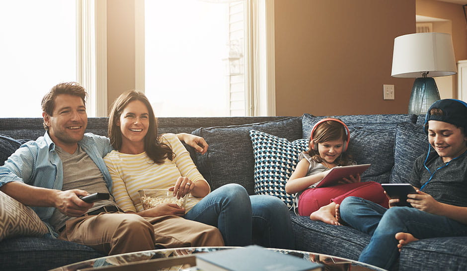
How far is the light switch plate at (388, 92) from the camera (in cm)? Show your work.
Edge pixels: (388, 84), (388, 100)
Real size ≈ 14.2 cm
Size in pixels = 100 − 84 = 16 px
Focal length ≈ 420 px
Depth = focal length × real size / size in pixels = 420 × 14.2 / 16 = 372.8 cm
